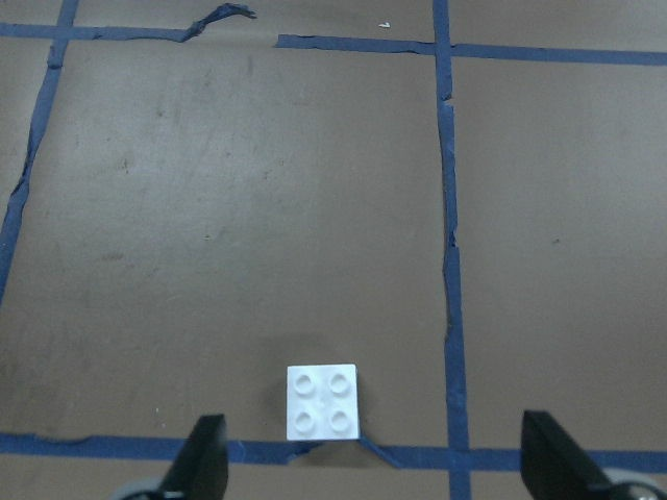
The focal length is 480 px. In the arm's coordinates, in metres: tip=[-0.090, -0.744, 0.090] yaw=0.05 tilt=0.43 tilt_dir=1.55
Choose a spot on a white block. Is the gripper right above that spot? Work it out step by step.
White block: at (323, 408)
Where the gripper would land: (359, 425)
Offset right in the image ≈ -0.017 m
Offset up in the image ≈ 0.007 m
Image right, in the arm's axes = (cos(yaw), sin(yaw)) = (cos(0.05), sin(0.05)) = (0.999, 0.050)
Image up, in the arm's axes = (-sin(yaw), cos(yaw)) = (-0.050, 0.999)
Move = offset right × image right + offset up × image up = -0.017 × (0.999, 0.050) + 0.007 × (-0.050, 0.999) = (-0.017, 0.006) m
New position = tip + move = (-0.090, -0.744) + (-0.017, 0.006) = (-0.107, -0.738) m
Length of the move = √((-0.017)² + 0.006²) = 0.018 m
Lined up (within 0.02 m)? 0.018 < 0.02, so yes
